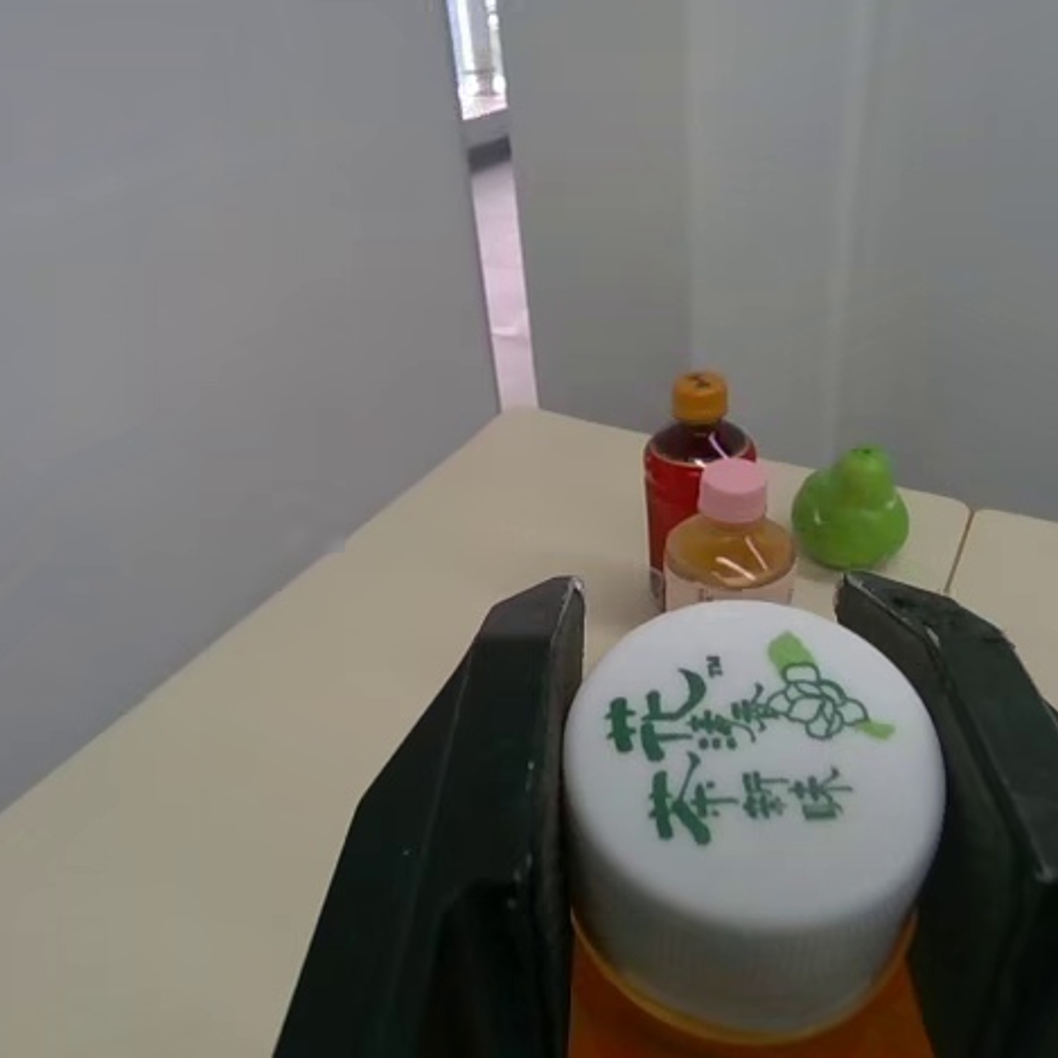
Q1. If you crop this photo from the bottom edge upward, is the pale green bottle at (851, 517) the last of the two to be cut away, compared with the white screw cap at (756, 770)?
A1. yes

Q2. Suppose a depth sensor's output is colored so far things are bright and near things are dark. Which of the pale green bottle at (851, 517) or the white screw cap at (756, 770) shows up darker?
A2. the white screw cap

